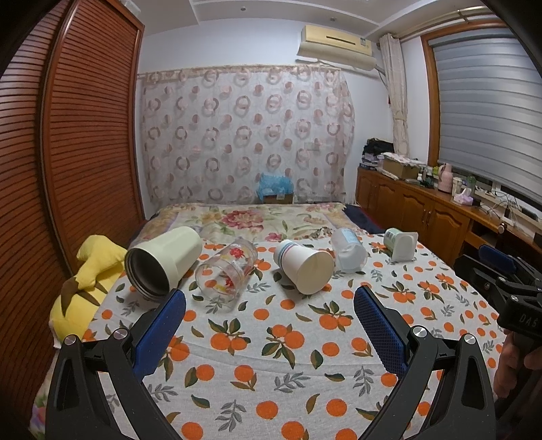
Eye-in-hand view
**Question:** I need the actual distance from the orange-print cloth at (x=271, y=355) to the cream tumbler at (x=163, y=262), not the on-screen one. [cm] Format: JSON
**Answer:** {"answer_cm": 18.0}

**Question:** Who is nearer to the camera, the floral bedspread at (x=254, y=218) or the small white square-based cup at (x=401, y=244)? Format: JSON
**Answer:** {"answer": "small white square-based cup"}

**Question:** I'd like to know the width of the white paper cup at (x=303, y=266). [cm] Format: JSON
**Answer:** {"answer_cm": 5.7}

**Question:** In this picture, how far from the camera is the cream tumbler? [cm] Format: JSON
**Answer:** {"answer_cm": 24.9}

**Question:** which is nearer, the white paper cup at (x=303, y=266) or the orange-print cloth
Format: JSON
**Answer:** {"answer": "orange-print cloth"}

